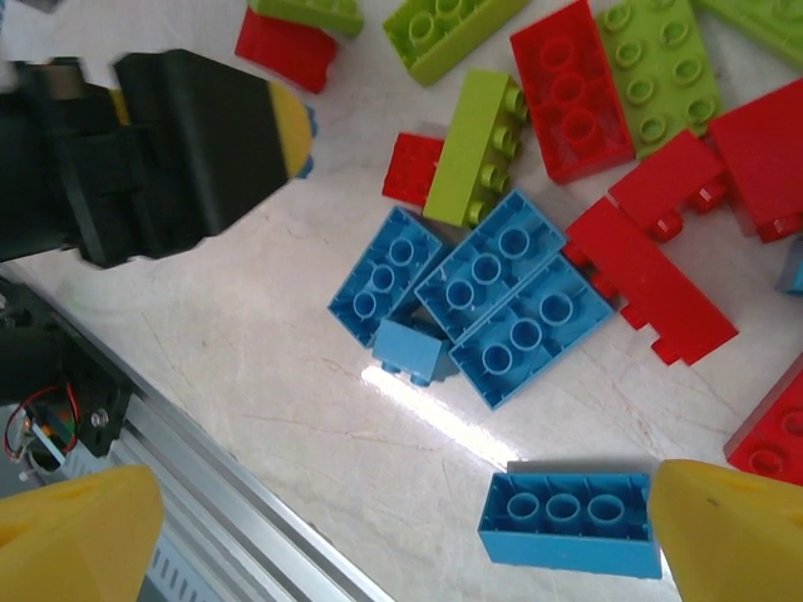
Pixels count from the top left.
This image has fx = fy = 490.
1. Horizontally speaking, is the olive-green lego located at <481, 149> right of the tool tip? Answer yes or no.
Yes
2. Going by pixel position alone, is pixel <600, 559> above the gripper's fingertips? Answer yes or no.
No
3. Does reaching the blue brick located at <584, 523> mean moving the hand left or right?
Right
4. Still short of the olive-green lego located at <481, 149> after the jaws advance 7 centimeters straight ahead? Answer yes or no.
Yes
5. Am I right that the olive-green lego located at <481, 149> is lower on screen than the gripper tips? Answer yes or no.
No
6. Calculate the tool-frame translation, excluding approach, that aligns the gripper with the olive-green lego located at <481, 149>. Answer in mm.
Right 33 millimeters, up 40 millimeters
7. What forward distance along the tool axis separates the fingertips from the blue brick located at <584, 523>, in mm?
63 millimeters
